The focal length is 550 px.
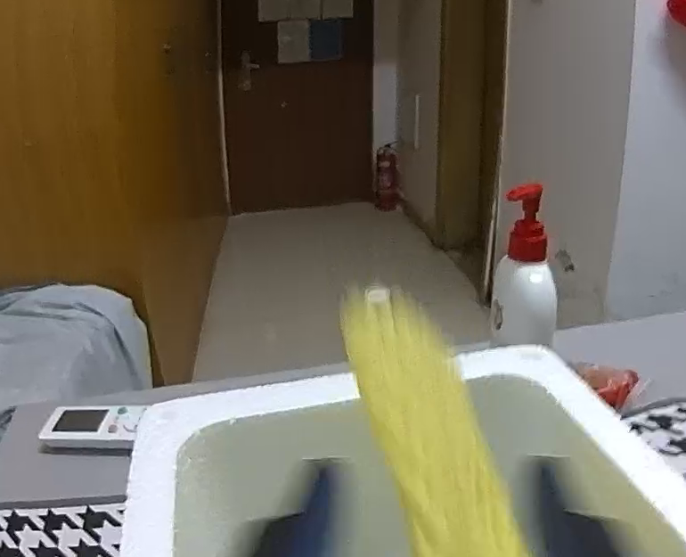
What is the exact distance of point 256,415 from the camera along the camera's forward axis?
0.20m

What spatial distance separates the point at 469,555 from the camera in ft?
0.27

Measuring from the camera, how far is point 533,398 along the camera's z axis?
0.674 ft

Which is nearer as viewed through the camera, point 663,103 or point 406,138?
point 663,103

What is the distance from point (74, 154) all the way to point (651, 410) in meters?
1.31

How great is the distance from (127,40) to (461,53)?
6.054 ft

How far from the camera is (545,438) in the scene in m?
0.20

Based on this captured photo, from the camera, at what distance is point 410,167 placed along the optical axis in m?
3.48

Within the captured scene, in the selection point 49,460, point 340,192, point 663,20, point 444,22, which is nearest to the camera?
point 49,460

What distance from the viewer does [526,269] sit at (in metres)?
0.36

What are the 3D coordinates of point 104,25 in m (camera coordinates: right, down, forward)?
(-0.584, -0.602, 1.121)

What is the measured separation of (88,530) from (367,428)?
0.27 meters

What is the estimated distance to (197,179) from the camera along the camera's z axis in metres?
2.50

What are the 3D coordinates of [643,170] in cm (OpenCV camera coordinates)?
(80.0, -31.1, 130.9)

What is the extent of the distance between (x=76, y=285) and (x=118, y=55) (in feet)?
1.95

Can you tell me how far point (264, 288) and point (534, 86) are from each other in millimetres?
1558

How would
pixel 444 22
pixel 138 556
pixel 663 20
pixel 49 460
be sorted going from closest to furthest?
pixel 138 556
pixel 49 460
pixel 663 20
pixel 444 22

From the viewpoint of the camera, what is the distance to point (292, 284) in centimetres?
268.1

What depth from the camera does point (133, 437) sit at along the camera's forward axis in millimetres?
416

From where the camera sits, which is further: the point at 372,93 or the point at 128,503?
the point at 372,93

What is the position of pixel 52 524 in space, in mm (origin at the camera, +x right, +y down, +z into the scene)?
(-229, 176, 344)

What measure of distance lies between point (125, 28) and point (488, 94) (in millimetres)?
1794

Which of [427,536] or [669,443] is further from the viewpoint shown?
[669,443]
